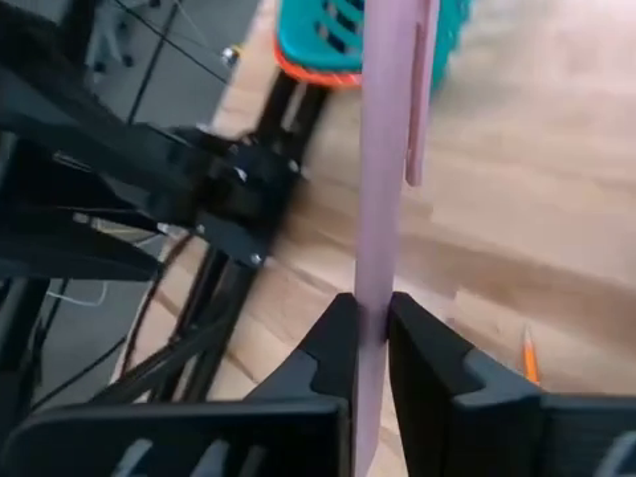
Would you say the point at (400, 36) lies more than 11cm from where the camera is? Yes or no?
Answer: no
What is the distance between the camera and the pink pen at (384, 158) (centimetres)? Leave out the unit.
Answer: 9.3
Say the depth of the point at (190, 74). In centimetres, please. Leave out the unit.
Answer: 215.4
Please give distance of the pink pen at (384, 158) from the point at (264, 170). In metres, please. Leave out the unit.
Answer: 0.383
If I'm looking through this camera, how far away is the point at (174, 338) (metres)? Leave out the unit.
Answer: 0.500
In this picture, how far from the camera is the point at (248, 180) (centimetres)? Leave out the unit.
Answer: 46.5
